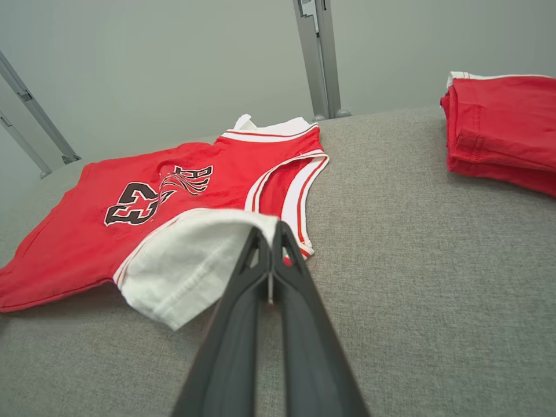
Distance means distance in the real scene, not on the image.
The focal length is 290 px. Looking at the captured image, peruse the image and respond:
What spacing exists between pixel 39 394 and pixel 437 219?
35.3 centimetres

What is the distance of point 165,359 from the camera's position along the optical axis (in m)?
0.205

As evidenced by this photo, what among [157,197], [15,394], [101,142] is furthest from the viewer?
[101,142]

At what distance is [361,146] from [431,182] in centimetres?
9.9

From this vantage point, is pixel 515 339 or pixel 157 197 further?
pixel 157 197

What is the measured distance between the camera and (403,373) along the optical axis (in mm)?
166

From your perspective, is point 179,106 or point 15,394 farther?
point 179,106

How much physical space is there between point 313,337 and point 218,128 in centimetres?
82.7

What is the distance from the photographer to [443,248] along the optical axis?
212mm

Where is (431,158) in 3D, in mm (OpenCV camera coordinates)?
(150, -49, 288)

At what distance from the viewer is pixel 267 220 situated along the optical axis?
0.328 ft

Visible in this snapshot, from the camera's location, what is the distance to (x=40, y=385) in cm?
22.3

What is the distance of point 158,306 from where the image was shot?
144 mm

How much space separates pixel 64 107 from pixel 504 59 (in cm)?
121.8

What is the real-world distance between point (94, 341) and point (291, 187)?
227 mm

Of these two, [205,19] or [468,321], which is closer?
[468,321]

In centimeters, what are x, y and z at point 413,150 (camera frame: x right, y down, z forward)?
(14.0, -6.1, 30.5)

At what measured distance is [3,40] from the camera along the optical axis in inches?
30.96

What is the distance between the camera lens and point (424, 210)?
24.0 cm

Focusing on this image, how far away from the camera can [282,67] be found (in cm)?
67.9

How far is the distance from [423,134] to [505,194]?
0.379 ft

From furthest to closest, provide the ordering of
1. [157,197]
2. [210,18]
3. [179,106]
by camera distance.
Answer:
[179,106], [210,18], [157,197]

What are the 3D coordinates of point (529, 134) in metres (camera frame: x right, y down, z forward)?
(0.198, -0.059, 0.230)
